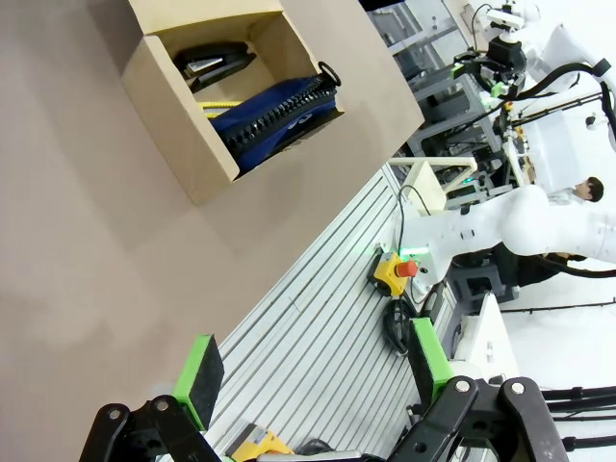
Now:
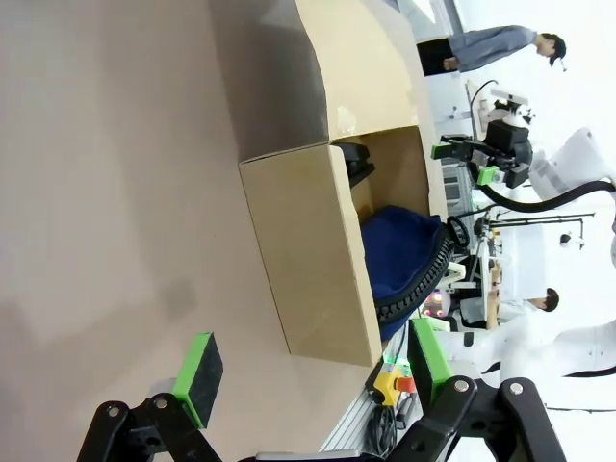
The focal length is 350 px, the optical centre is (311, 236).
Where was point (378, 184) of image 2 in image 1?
[276, 68]
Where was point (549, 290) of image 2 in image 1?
[591, 179]
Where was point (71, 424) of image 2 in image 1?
[13, 243]
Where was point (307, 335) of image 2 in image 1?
[193, 180]
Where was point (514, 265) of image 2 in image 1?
[544, 157]
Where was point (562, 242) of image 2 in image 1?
[588, 124]
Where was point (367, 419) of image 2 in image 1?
[380, 314]
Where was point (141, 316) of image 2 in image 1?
[56, 174]
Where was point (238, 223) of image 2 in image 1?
[123, 113]
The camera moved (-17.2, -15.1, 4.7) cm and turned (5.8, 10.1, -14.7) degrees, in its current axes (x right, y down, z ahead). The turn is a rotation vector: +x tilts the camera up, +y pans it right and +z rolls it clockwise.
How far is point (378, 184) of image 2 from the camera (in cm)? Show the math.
Match in image 1: (276, 68)
Lens distortion: too large to triangulate
Estimated depth ≈ 46.4 cm
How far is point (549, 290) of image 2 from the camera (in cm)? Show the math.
Match in image 1: (591, 179)
Lens distortion: too large to triangulate
Estimated depth ≈ 241.3 cm
